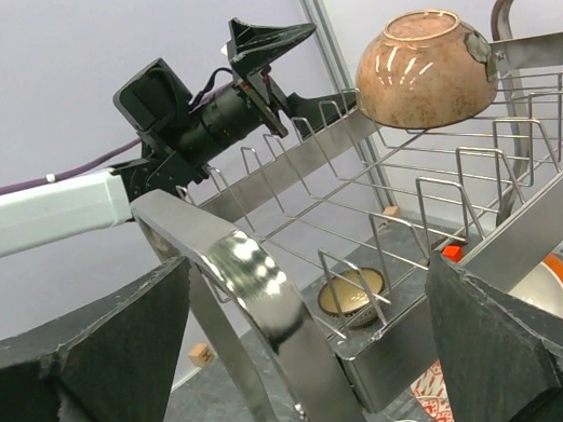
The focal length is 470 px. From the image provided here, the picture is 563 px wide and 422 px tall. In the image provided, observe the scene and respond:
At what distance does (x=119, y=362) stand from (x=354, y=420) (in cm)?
10.9

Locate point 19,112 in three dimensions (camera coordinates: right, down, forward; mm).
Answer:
(-384, -145, 712)

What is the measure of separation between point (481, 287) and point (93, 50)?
767mm

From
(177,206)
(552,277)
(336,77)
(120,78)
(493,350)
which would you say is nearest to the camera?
(493,350)

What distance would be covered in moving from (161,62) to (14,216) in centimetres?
20.2

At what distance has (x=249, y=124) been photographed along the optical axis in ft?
1.675

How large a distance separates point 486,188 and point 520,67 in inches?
14.24

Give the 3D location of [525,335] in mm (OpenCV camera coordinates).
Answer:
(44, 22, 81)

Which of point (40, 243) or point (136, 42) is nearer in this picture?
point (40, 243)

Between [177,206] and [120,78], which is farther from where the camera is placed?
[120,78]

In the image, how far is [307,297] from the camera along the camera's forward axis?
2.873 ft

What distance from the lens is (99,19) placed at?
0.740 m

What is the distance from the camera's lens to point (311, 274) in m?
0.947

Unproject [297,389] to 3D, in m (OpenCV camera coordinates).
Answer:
(0.006, 0.062, 0.161)

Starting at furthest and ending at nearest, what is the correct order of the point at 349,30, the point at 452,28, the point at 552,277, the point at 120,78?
the point at 349,30
the point at 120,78
the point at 552,277
the point at 452,28

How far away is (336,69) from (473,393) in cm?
89.0

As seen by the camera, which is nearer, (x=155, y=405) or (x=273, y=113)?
(x=155, y=405)

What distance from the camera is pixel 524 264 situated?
197mm

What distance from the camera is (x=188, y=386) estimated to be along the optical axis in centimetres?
79.9

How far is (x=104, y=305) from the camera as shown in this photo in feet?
0.339

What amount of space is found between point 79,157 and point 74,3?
230mm

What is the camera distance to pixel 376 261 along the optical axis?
880 mm

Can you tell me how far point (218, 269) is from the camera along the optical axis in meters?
0.163
